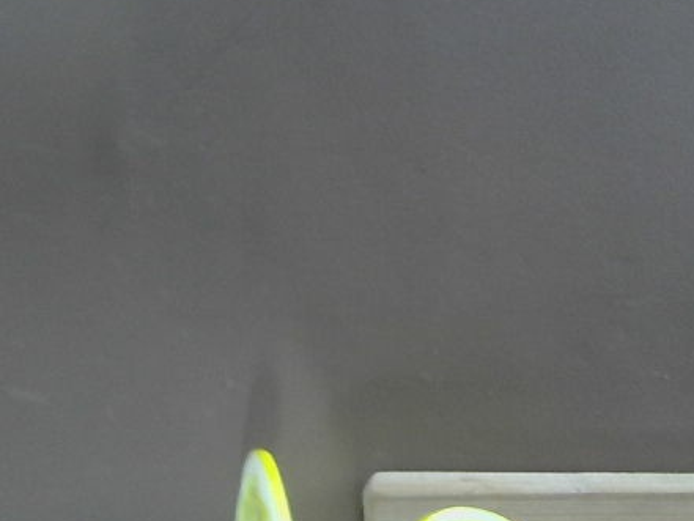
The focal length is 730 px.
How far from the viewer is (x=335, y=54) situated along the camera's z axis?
250 mm

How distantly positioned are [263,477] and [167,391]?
0.148 feet

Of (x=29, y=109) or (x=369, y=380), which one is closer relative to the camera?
(x=369, y=380)

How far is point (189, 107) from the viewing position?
258mm

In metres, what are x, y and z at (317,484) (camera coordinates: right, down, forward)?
(-0.010, 0.075, 0.246)

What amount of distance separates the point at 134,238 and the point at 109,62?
6.3 centimetres

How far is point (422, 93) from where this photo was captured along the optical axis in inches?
9.61

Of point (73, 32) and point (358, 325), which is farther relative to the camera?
point (73, 32)

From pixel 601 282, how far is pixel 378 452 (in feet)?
0.304

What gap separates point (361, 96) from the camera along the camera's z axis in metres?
0.248

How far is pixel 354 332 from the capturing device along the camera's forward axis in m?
0.245

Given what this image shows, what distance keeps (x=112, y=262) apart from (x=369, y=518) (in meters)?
0.124

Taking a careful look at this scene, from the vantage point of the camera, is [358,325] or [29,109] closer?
[358,325]

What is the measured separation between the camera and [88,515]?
260 millimetres

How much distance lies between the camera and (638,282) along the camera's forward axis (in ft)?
0.755

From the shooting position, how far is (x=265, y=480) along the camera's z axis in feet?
0.795

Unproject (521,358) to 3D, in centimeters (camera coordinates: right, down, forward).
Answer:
(5.7, 3.2, 23.6)

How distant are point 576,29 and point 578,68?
0.013 metres

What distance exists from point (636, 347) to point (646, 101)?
0.080 metres

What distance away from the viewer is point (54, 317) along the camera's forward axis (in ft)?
0.866

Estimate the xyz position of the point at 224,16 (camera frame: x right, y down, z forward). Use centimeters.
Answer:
(-4.3, -8.5, 25.7)
